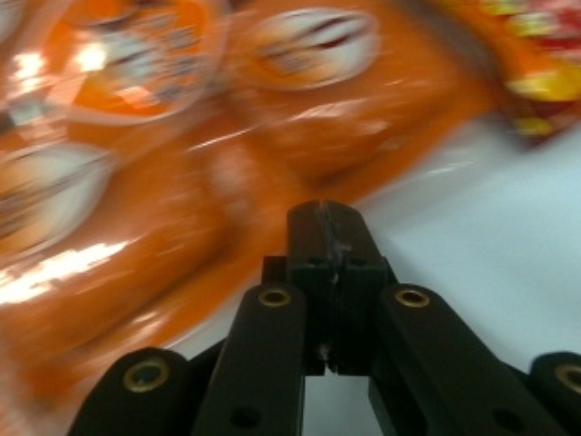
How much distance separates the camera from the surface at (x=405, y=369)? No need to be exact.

About 6 cm.

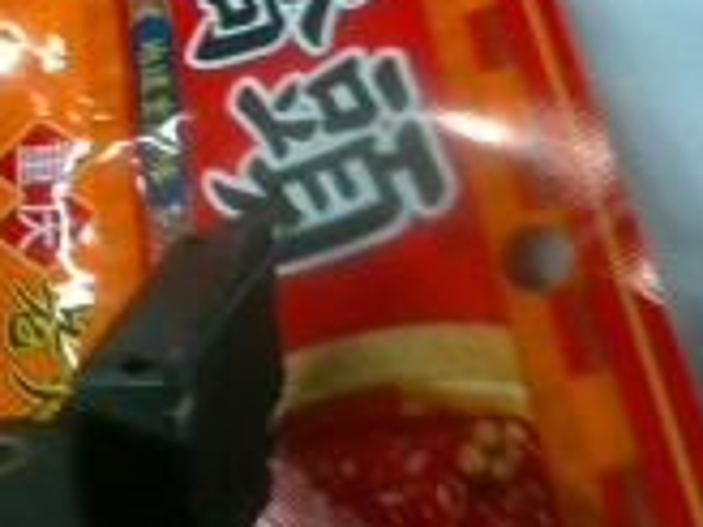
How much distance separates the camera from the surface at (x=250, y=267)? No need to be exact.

About 9 cm.

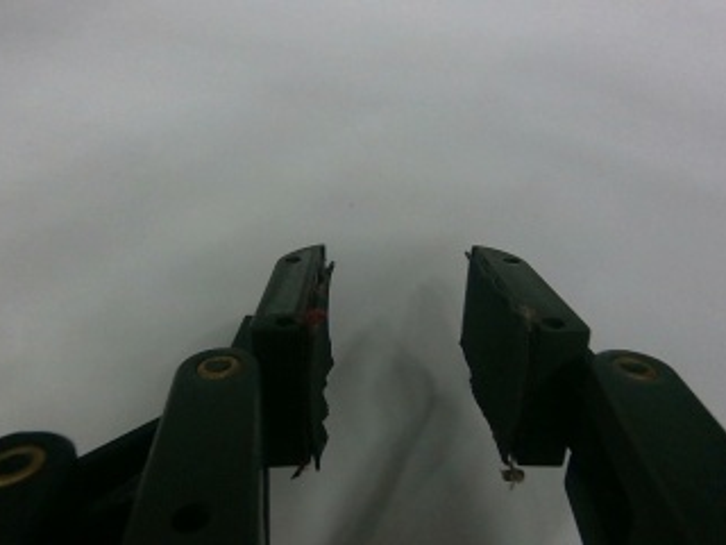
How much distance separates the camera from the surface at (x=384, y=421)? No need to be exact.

About 11 cm.

